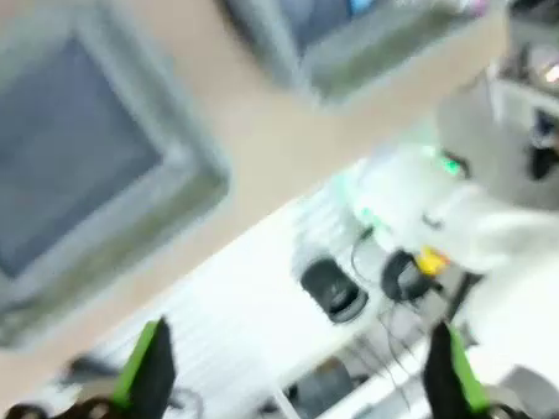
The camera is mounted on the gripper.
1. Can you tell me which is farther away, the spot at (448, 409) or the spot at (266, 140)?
The spot at (266, 140) sits farther back.
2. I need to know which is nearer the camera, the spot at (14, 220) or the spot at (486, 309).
That's the spot at (14, 220).
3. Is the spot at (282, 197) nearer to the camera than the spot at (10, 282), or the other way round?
The nearer one is the spot at (10, 282).
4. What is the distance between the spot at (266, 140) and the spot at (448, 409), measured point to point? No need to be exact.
My estimate is 422 mm.
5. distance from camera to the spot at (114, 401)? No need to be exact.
It's 101 mm away.
